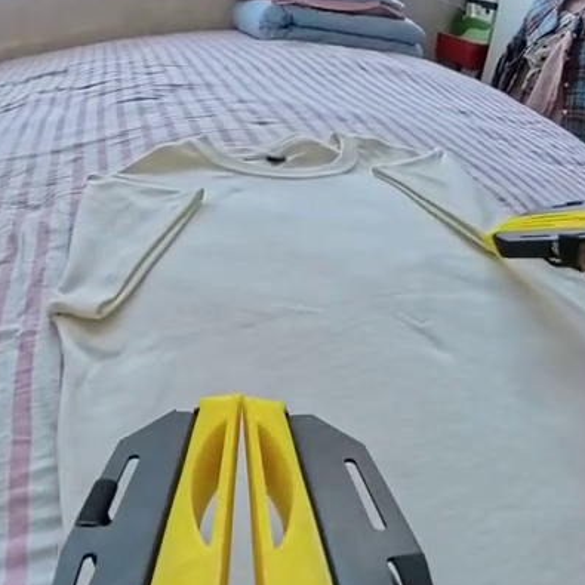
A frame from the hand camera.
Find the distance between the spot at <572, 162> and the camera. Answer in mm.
about 1066 mm
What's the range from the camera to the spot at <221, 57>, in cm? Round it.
about 146 cm
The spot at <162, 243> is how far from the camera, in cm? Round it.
about 50 cm
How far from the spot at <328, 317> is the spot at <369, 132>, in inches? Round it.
about 25 in
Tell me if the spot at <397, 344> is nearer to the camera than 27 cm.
no
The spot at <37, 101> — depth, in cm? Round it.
about 105 cm
